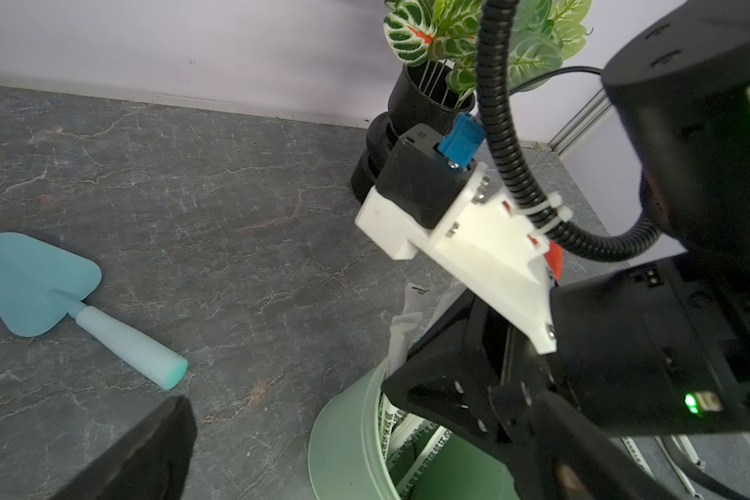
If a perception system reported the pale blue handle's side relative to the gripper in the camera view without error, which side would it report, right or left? Left
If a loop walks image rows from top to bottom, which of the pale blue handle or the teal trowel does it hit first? The teal trowel
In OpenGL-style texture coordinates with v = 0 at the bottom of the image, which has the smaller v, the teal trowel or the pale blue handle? The pale blue handle
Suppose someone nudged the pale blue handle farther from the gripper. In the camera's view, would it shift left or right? Left
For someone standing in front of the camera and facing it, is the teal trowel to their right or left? Right
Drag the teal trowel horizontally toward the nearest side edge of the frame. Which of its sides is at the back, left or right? Right
